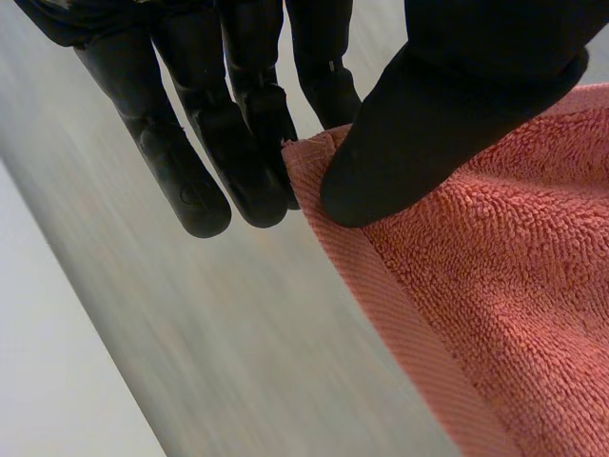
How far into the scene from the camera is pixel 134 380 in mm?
520

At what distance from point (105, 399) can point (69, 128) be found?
41.2 cm

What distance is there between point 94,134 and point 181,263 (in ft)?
0.826

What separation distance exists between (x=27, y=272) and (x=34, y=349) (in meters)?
0.115

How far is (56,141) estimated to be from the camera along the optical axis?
583mm

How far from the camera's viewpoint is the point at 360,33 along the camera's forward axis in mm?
613

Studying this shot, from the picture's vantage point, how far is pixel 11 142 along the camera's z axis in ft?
1.916

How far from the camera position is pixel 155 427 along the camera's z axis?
1.666 feet

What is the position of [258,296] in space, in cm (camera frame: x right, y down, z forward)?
(-6.8, 9.4, 53.9)

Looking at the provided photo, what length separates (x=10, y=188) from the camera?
56.5 cm

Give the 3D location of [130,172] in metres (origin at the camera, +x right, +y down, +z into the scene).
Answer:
(-0.270, -0.091, 0.574)

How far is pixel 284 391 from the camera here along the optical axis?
517mm

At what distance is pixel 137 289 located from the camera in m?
0.543

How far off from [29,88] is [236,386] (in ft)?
1.884

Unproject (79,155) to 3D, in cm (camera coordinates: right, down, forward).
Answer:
(-35.3, -11.9, 57.9)

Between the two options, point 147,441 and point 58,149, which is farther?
point 58,149

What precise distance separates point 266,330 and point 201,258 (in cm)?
14.2

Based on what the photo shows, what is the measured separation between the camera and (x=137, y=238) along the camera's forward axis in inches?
21.87

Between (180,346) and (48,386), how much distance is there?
6.19 inches
